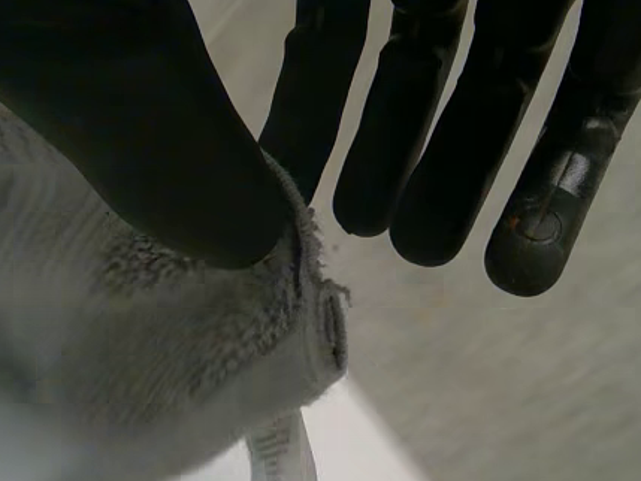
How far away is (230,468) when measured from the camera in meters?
0.486

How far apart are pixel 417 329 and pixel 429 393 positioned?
0.081 metres

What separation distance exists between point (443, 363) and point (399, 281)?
11.0 cm

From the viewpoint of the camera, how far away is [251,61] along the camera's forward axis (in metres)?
0.728

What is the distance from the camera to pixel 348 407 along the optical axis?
703 millimetres

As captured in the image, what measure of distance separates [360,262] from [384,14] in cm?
28.0

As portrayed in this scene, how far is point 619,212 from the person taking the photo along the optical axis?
0.599 metres

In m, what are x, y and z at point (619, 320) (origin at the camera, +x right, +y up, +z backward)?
(0.319, -0.085, -0.610)

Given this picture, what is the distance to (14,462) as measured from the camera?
0.362 m

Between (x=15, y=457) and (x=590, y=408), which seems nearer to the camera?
(x=15, y=457)

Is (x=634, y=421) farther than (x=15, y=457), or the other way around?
(x=634, y=421)

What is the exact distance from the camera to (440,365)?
68.8cm

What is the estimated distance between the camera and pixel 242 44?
0.728 m

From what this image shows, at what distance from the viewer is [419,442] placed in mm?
710

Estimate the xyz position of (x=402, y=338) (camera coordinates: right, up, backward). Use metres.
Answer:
(0.099, -0.118, -0.700)

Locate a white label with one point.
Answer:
[283, 465]

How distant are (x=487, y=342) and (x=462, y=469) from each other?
0.165 meters
